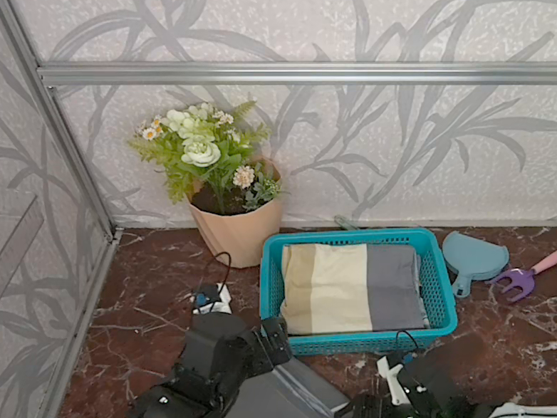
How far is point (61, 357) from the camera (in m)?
1.067
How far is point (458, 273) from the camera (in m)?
1.126
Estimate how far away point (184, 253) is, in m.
1.192
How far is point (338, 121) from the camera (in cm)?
107.4
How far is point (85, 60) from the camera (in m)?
0.958
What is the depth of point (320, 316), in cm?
98.7
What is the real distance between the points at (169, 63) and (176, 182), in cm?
21.5
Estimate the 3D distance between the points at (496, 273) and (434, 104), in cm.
38.4
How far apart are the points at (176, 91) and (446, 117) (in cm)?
53.7
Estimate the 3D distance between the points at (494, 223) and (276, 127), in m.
0.563
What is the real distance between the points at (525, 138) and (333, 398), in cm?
67.0
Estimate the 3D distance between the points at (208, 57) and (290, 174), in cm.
30.5
